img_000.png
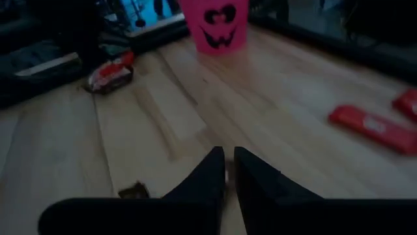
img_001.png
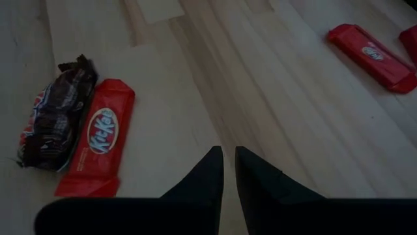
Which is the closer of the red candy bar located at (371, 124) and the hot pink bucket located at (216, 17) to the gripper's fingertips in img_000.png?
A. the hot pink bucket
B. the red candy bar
B
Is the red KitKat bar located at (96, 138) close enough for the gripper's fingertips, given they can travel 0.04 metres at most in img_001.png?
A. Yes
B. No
B
